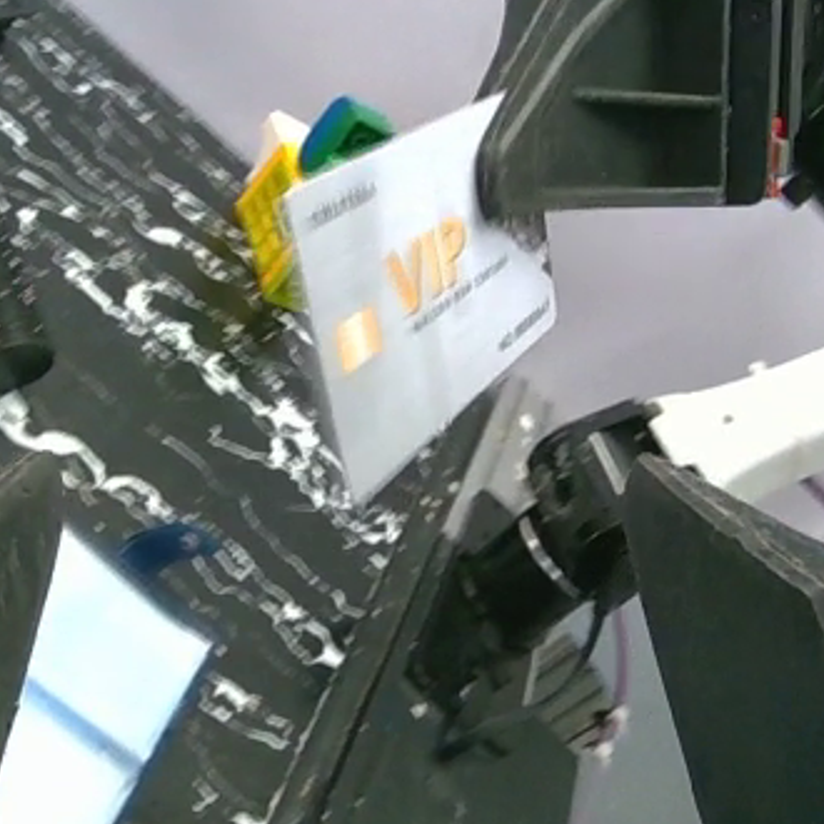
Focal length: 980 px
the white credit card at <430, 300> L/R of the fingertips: Right.
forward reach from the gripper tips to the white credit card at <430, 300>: 0.040 m.
